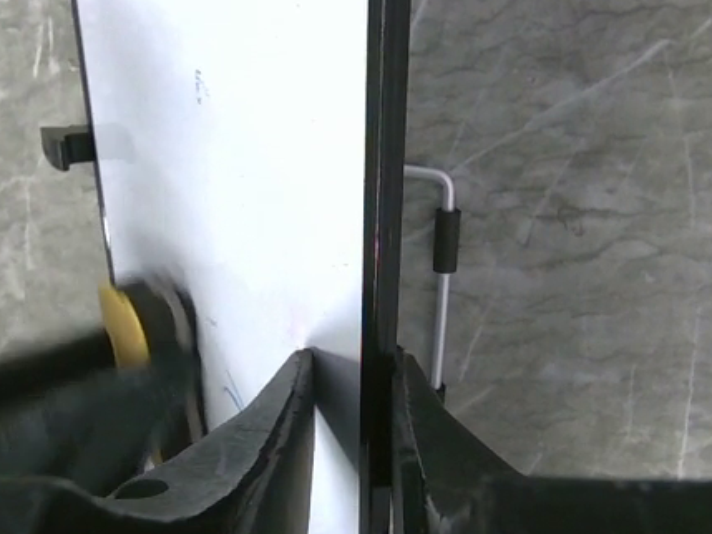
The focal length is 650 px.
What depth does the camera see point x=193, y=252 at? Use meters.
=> approximately 0.212 meters
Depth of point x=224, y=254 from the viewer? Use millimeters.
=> approximately 191 millimeters
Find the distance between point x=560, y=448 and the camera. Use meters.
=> approximately 0.290 meters
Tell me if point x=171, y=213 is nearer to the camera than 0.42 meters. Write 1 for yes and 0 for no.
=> 1
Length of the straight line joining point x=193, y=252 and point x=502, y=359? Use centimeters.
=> approximately 14.4 centimeters
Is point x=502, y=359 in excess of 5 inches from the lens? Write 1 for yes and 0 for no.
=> 1
